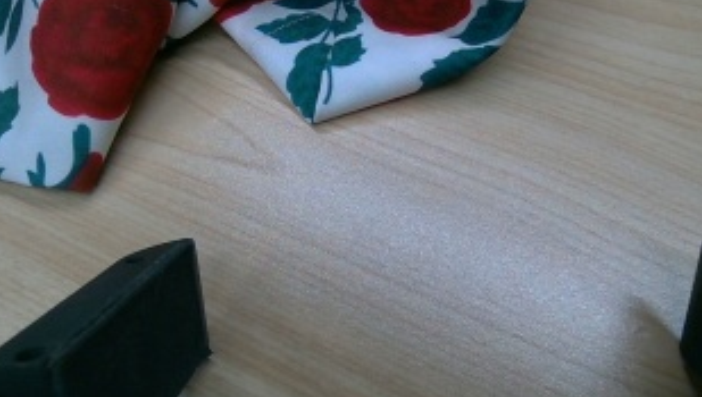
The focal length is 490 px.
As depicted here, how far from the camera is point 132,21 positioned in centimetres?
11.6

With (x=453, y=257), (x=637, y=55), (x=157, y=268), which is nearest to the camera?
(x=157, y=268)

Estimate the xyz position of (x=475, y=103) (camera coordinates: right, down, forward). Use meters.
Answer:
(0.032, -0.024, 0.123)

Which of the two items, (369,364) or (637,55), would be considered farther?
(637,55)

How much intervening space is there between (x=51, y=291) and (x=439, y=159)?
0.293 ft

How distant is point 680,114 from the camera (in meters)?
0.117

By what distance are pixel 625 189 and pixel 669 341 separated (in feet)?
0.115

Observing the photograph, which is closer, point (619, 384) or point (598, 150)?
point (619, 384)

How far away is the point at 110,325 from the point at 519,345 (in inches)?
2.82

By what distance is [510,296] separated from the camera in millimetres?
99

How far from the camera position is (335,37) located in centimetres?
12.7

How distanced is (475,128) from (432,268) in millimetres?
39

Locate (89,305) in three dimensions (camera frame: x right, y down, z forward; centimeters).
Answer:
(-3.4, 1.4, 6.7)

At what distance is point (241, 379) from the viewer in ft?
0.315

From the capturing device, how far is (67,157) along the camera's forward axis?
0.382 ft

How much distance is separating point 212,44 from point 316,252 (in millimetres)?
69

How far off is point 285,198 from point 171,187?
0.088 ft

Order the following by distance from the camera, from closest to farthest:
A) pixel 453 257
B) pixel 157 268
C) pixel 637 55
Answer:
pixel 157 268
pixel 453 257
pixel 637 55

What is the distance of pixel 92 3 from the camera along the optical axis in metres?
0.112

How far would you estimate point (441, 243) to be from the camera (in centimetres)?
10.6

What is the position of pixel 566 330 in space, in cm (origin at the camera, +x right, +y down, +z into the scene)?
(4.4, 2.7, 9.5)

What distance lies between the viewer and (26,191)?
0.121 m

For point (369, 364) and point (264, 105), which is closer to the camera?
point (369, 364)
